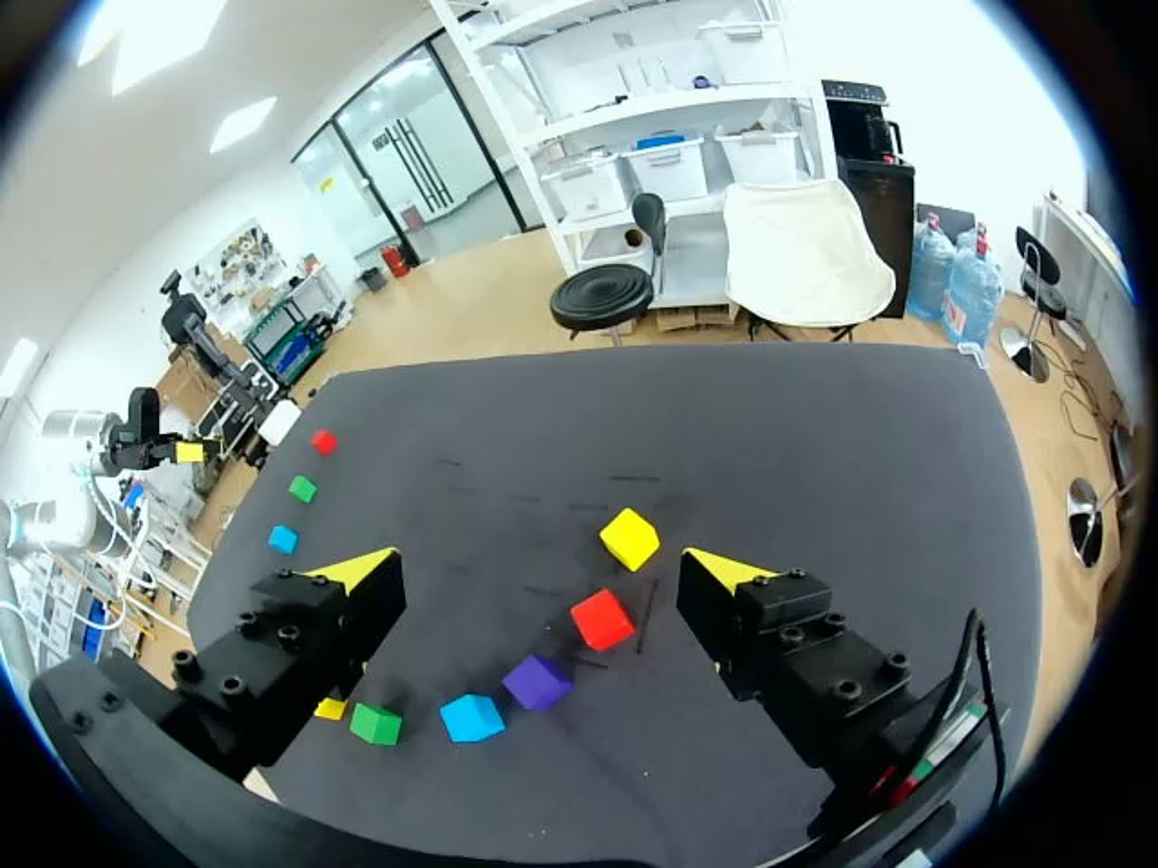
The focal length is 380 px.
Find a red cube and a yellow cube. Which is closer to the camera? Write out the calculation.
Red cube: at (605, 624), depth ≈ 22.1 cm
Yellow cube: at (628, 537), depth ≈ 25.8 cm
Compare the depths: 22.1 < 25.8
Closer: red cube
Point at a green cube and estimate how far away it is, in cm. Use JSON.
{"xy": [375, 724], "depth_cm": 20.9}
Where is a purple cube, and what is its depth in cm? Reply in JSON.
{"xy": [532, 682], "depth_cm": 20.7}
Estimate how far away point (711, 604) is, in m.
0.081
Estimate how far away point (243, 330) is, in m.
3.149
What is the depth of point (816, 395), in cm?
30.2
